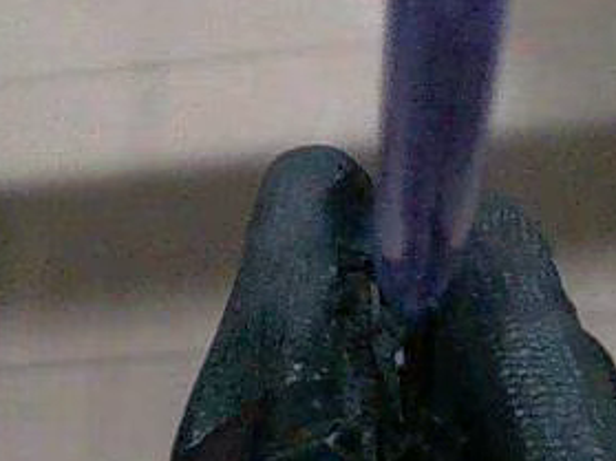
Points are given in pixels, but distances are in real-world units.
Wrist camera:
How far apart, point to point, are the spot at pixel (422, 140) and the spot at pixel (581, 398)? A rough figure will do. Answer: About 2 cm
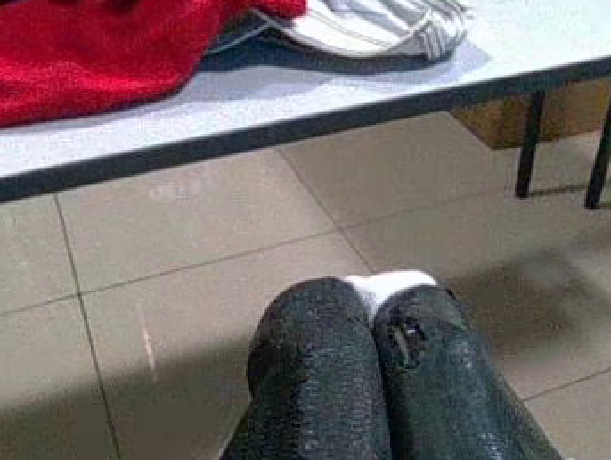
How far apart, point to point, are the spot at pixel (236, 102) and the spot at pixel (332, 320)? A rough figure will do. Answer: About 34 cm
